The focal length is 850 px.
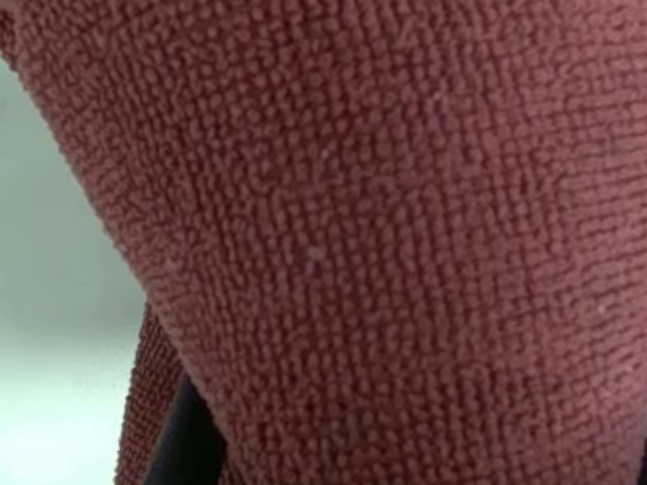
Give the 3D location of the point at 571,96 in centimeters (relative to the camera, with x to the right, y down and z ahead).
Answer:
(1.9, -1.1, 6.5)

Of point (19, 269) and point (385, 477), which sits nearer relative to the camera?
point (385, 477)

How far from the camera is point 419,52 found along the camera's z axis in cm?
6.1

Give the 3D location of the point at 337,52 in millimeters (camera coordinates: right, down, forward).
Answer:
(1, -13, 61)

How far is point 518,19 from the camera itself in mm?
63

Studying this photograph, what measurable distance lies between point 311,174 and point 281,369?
0.015 m

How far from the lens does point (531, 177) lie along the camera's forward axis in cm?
6.4

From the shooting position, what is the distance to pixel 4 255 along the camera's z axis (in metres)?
0.186

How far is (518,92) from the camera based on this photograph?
0.063 metres

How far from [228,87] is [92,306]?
0.139 m

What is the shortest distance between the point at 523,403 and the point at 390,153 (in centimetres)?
2.2

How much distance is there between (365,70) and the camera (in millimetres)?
61

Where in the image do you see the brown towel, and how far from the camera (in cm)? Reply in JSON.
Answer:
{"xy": [376, 194], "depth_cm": 6.2}

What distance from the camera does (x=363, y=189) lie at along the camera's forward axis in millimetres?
62

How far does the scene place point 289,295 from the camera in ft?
0.209

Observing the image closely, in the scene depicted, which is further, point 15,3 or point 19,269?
point 19,269
